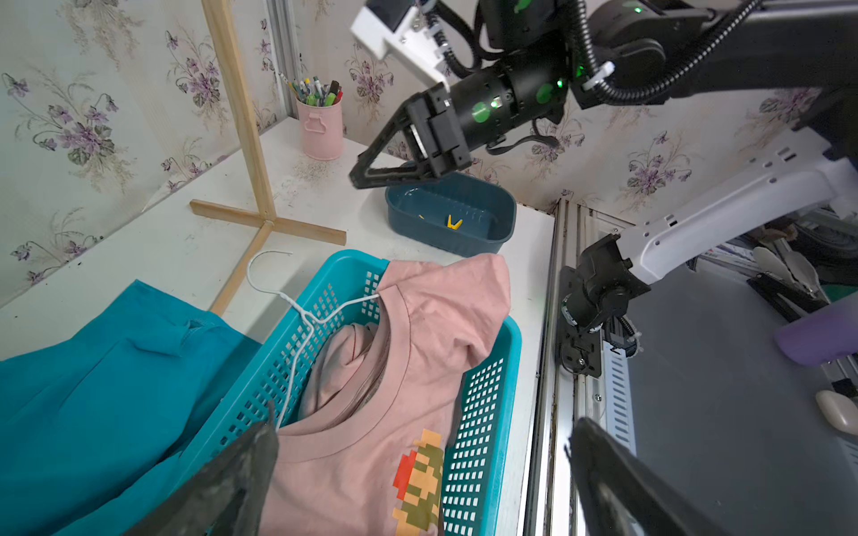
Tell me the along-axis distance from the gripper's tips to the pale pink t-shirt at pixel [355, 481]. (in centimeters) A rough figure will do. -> About 11 cm.
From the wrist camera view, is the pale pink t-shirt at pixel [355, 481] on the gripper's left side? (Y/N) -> Y.
